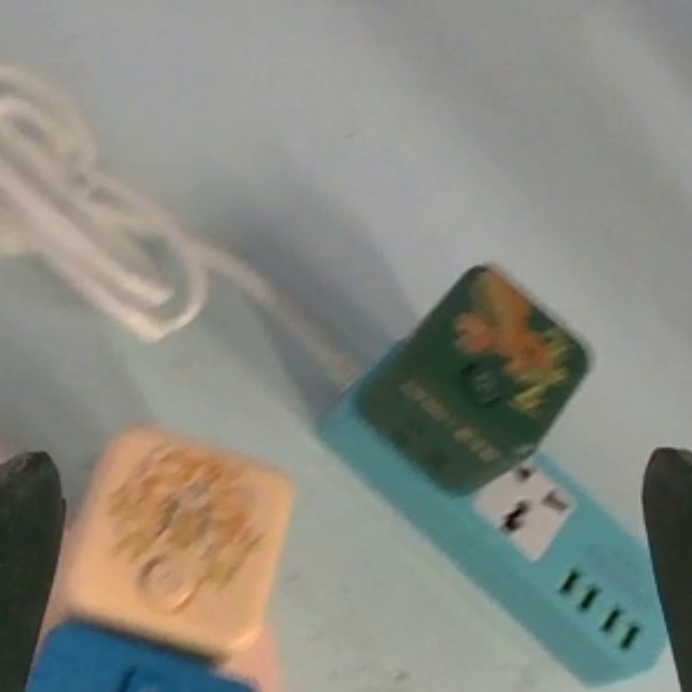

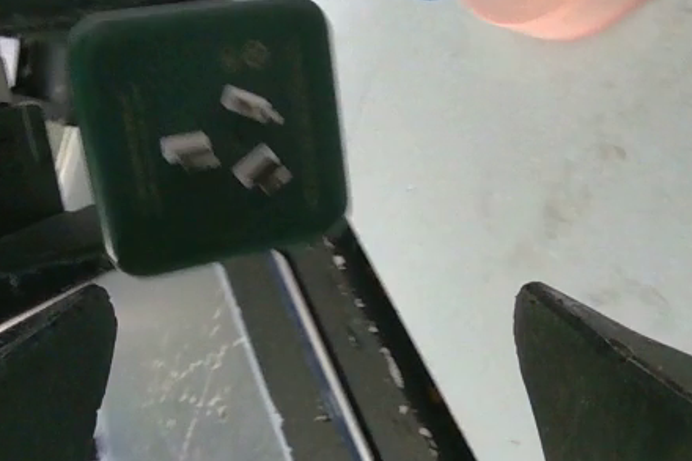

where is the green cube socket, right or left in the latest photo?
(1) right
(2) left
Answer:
2
